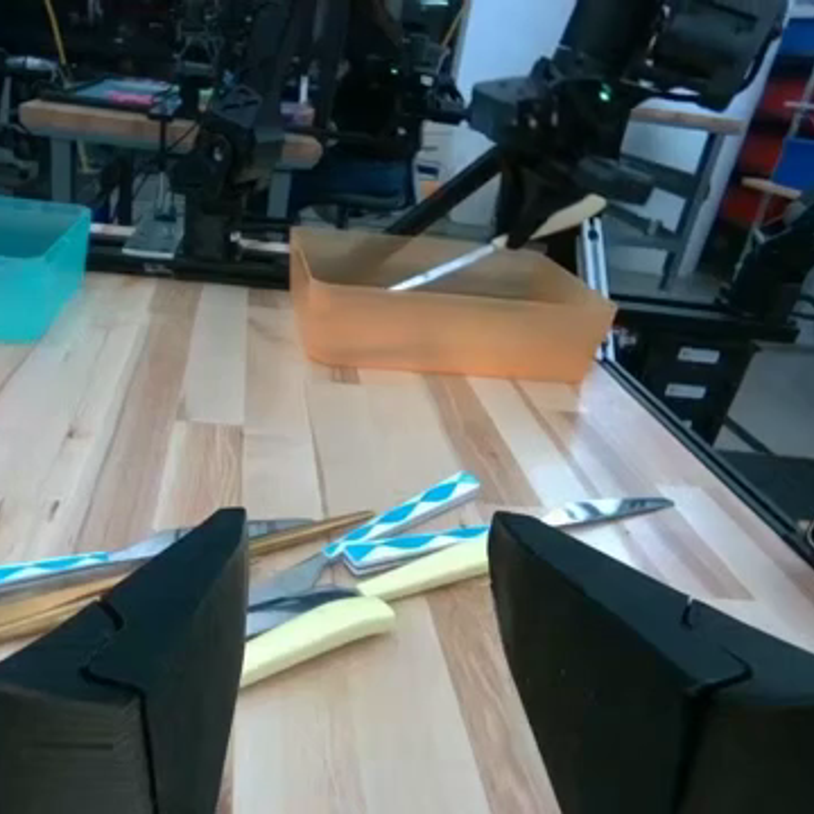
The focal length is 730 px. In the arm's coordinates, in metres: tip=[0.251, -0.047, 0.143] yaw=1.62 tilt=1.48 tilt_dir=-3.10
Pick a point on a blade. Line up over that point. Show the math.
Blade: at (582, 512)
Where the gripper would land: below the picture
Gap right in the picture ≈ 0.171 m
Gap up in the picture ≈ 0.263 m
Picture right, in the arm's axes = (cos(yaw), sin(yaw)) = (cos(1.62), sin(1.62)) = (-0.049, 0.999)
Picture up, in the arm's axes = (-sin(yaw), cos(yaw)) = (-0.999, -0.049)
Move = gap right × picture right + gap up × picture up = 0.171 × (-0.049, 0.999) + 0.263 × (-0.999, -0.049) = (-0.271, 0.158) m
New position = tip + move = (0.251, -0.047) + (-0.271, 0.158) = (-0.020, 0.111) m
Distance to move = √((-0.271)² + 0.158²) = 0.314 m
Lined up before moving (within 0.02 m)? 0.314 ≥ 0.02, so no
